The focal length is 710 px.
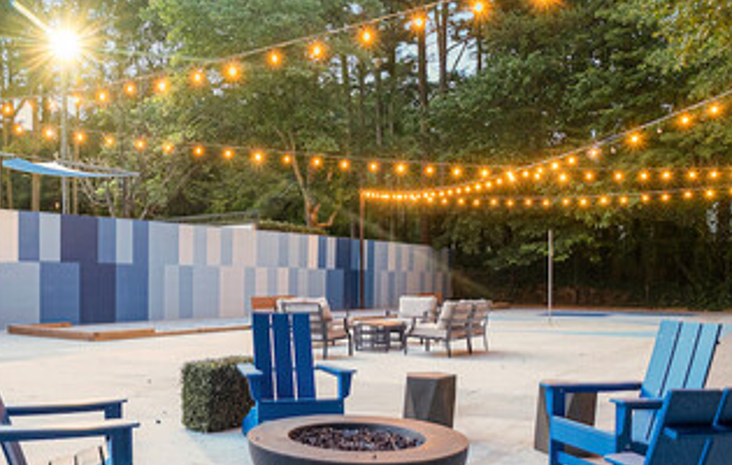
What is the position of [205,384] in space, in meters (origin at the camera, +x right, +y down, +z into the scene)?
(-1.25, 1.18, 5.33)

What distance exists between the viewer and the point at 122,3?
1220 inches

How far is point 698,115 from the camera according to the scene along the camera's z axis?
16.6 metres

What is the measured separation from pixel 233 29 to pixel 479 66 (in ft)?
41.7

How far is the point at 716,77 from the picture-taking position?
14.8m

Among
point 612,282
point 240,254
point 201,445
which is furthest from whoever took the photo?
point 612,282

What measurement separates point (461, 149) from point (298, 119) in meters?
6.86

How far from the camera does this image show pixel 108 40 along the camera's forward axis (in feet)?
97.1

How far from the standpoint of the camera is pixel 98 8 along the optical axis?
29934 millimetres

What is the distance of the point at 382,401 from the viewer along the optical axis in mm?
7103

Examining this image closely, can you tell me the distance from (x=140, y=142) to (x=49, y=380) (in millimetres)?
9605

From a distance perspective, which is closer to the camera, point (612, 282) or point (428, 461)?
point (428, 461)

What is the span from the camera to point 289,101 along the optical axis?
2834 centimetres

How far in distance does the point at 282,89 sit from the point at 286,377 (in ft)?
78.9

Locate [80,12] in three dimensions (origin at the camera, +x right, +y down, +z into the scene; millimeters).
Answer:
(-11938, -9112, 29092)

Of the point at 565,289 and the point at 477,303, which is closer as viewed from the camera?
the point at 477,303

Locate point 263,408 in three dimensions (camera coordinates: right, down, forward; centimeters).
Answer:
(-66, 112, 440)

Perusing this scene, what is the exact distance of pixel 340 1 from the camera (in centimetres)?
2640

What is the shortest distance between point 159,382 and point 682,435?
265 inches

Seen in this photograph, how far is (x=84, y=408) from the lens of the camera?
3324 mm

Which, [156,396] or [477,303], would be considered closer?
[156,396]

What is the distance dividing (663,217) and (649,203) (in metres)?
0.93

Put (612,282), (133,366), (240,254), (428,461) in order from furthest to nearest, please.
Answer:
(612,282) > (240,254) > (133,366) > (428,461)
